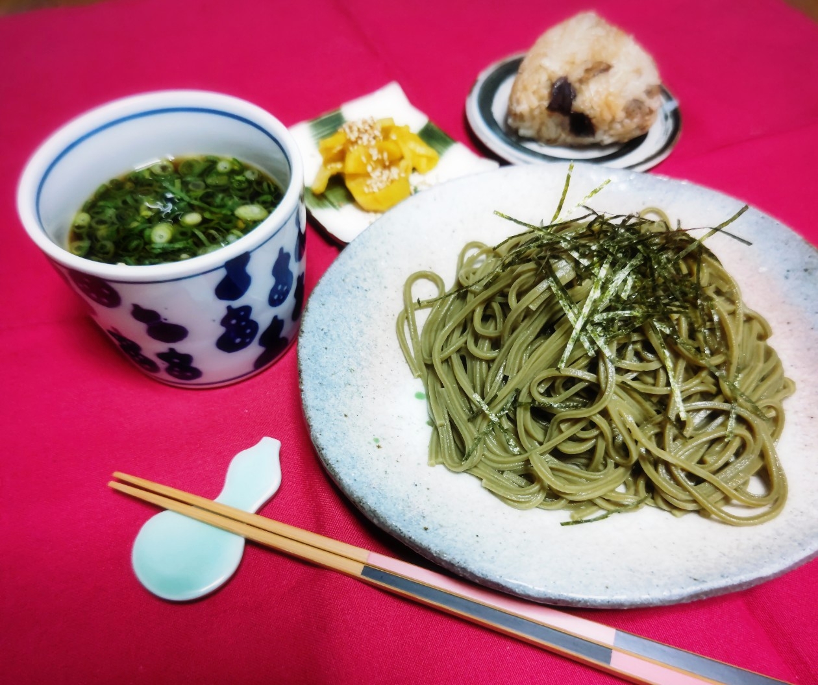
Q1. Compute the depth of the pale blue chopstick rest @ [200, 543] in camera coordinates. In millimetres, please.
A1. Around 220 mm.

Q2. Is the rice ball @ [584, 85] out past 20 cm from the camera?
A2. Yes

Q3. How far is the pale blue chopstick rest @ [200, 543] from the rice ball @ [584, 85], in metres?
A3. About 0.252 m.

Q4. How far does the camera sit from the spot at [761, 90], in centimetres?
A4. Estimated at 37.6 cm.

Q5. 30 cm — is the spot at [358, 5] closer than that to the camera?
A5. No

